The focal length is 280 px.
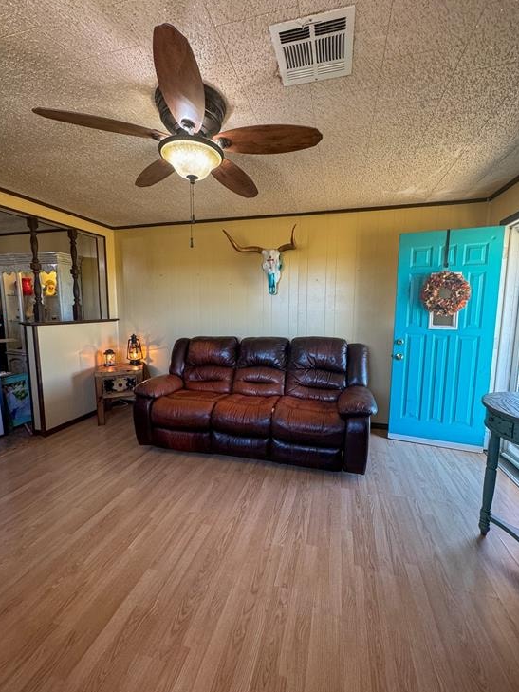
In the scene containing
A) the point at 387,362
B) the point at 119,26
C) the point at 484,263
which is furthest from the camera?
the point at 387,362

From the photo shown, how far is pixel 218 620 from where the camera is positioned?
1.27 m

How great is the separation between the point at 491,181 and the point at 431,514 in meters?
2.74

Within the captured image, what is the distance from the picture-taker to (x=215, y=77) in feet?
4.44

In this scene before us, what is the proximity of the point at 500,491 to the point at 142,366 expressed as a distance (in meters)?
3.79

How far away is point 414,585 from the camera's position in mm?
1405

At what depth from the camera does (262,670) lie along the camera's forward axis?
1094 millimetres

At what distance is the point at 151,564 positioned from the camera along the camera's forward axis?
154 centimetres

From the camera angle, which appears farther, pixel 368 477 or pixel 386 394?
pixel 386 394

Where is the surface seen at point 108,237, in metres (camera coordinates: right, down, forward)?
(-2.08, -1.50, 3.95)

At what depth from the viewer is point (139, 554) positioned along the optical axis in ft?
5.26

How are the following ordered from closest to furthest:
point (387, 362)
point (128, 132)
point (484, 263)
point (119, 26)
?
point (119, 26), point (128, 132), point (484, 263), point (387, 362)

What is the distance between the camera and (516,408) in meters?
1.50

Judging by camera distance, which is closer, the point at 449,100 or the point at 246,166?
the point at 449,100

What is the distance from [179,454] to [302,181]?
2.73m

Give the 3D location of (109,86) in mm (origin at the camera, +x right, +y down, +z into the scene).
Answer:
(-748, -1295, 1414)

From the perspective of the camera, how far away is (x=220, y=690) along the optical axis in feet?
3.41

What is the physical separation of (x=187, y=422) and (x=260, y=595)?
4.78ft

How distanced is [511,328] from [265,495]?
2.66 meters

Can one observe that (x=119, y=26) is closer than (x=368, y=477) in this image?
Yes

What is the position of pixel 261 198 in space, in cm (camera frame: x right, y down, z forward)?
(2, -152, 291)

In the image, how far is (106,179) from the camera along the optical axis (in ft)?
8.21

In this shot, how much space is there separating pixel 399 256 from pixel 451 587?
2.56 metres
